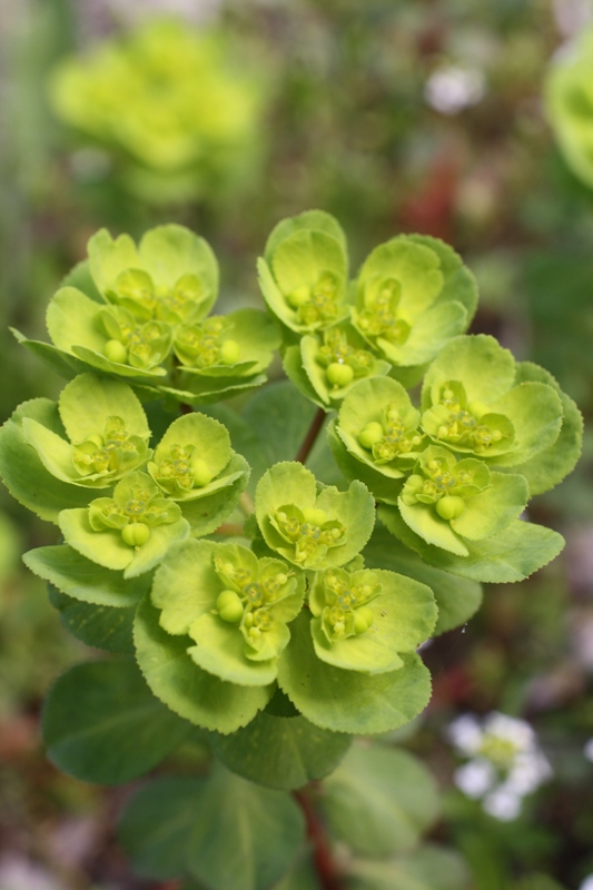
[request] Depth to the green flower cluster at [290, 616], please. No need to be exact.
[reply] 14 cm
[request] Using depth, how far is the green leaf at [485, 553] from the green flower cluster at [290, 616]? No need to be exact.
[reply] 2 cm
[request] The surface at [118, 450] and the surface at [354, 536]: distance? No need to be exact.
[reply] 3 cm
